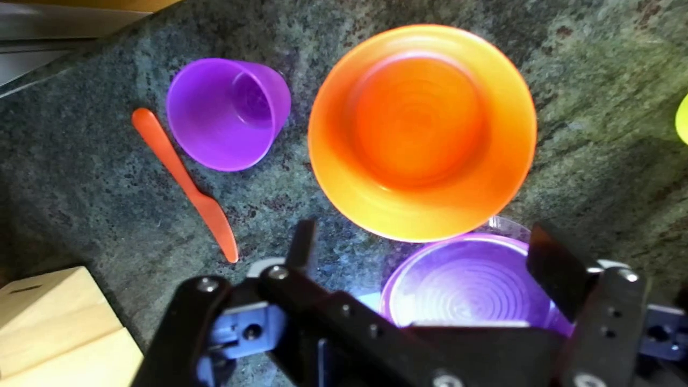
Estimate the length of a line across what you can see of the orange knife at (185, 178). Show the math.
Real size ≈ 16.8 cm
Endpoints: (137, 109), (238, 254)
Size in the image = √((238 − 137)² + (254 − 109)²) = 177 px
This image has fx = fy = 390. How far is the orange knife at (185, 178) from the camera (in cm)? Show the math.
Distance from the camera = focal length × real size ÷ size in the image = 390 × 16.8 ÷ 177 = 37.0 cm
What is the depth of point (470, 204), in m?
0.241
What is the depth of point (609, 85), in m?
0.309
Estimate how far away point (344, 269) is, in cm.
40.5
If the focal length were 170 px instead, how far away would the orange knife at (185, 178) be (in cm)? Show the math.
Distance from the camera = focal length × real size ÷ size in the image = 170 × 16.8 ÷ 177 = 16.1 cm
